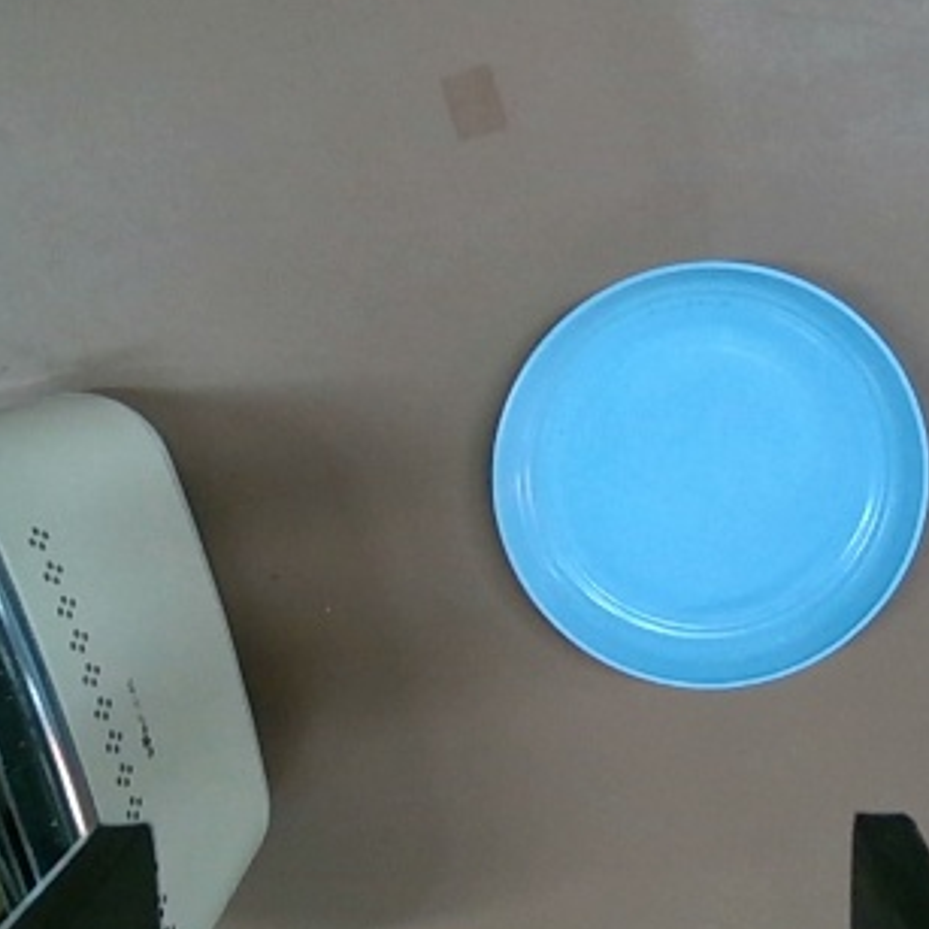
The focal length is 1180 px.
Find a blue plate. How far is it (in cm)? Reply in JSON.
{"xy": [709, 476], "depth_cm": 55.1}
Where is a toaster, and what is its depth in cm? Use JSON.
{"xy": [16, 546], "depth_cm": 39.8}
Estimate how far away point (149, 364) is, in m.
0.553
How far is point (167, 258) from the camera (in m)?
0.545
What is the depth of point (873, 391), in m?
0.538
